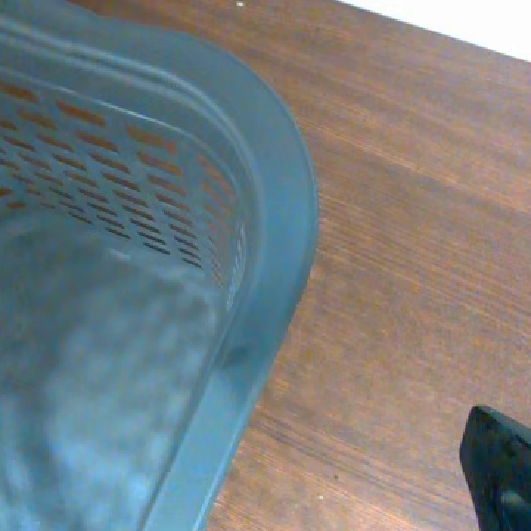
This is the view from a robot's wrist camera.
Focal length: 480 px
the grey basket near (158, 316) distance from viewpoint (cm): 40.3
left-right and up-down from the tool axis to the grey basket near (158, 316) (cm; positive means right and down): [-6.0, 14.2]
